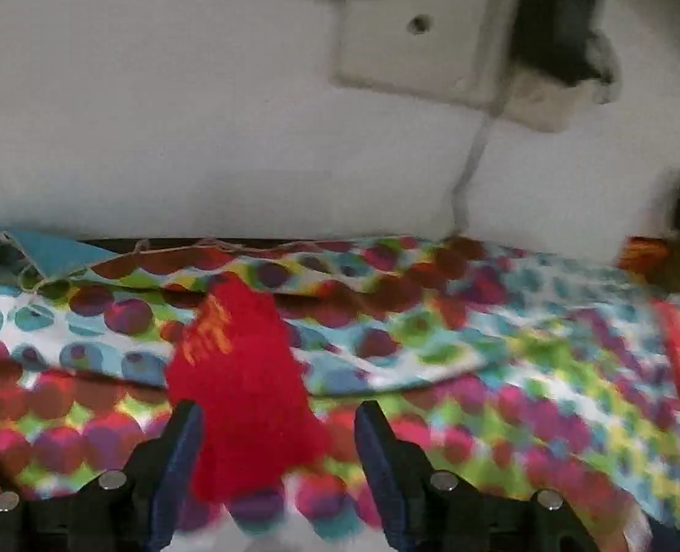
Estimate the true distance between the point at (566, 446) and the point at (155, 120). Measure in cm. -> 31.9 cm
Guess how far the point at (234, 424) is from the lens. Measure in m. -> 0.130 m
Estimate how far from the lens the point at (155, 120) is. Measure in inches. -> 7.4 in
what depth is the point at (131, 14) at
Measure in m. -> 0.139 m
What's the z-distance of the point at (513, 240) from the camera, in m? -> 0.303 m
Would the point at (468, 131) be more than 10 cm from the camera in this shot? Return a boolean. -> true
